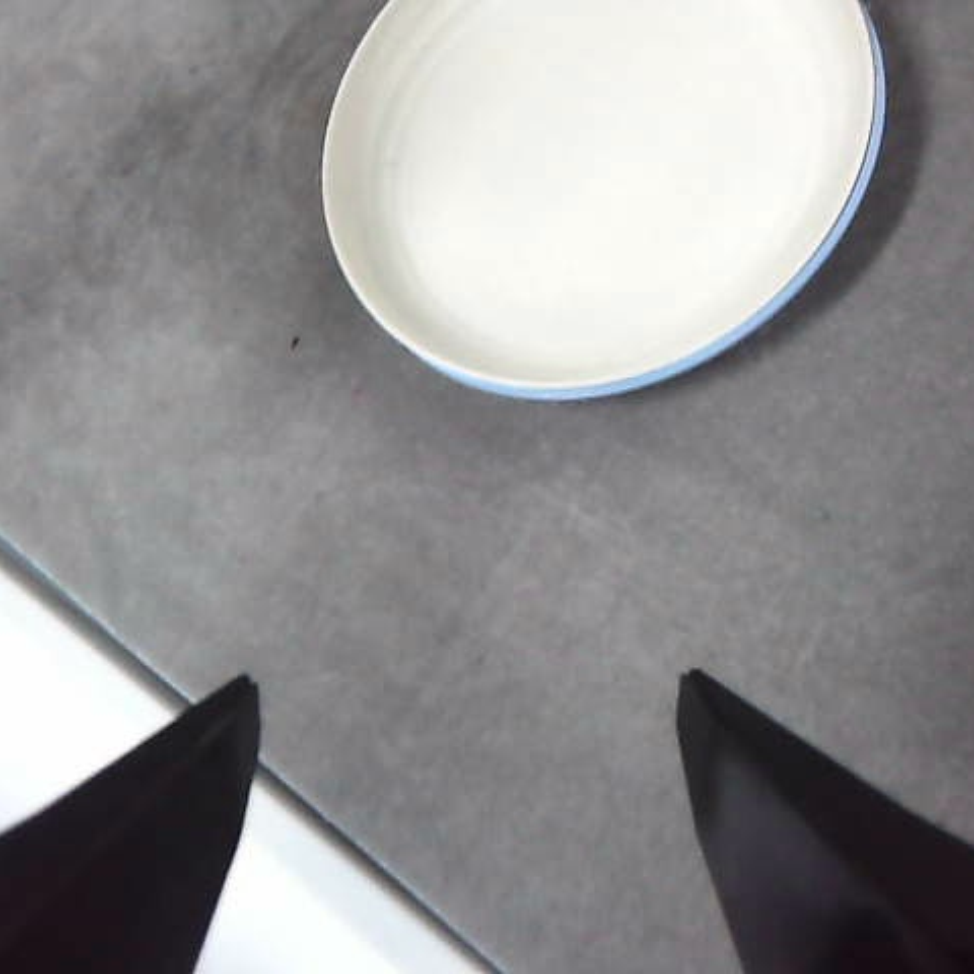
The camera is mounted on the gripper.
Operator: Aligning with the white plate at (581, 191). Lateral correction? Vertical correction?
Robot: 1.8 inches to the right / 1.9 inches up
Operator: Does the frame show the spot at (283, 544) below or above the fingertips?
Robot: above
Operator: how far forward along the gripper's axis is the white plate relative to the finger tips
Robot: 10.6 inches
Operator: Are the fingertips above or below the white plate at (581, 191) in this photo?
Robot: below
